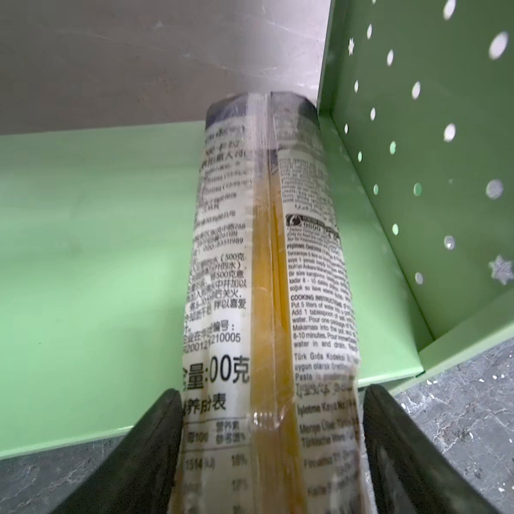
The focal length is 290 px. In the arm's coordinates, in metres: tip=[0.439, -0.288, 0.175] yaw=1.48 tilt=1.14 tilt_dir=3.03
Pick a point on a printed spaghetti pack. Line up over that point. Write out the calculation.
Printed spaghetti pack: at (263, 267)
Where the gripper would land: (274, 408)
Gap right in the picture ≈ -0.005 m
Gap up in the picture ≈ 0.048 m
Picture right, in the arm's axes = (cos(yaw), sin(yaw)) = (cos(1.48), sin(1.48)) = (0.091, 0.996)
Picture up, in the arm's axes = (-sin(yaw), cos(yaw)) = (-0.996, 0.091)
Move = gap right × picture right + gap up × picture up = -0.005 × (0.091, 0.996) + 0.048 × (-0.996, 0.091) = (-0.048, -0.001) m
Goal = tip + move = (0.439, -0.288) + (-0.048, -0.001) = (0.391, -0.289) m
Distance to move = √((-0.048)² + (-0.001)²) = 0.048 m
Lined up before the move (within 0.02 m)? 0.048 ≥ 0.02, so no
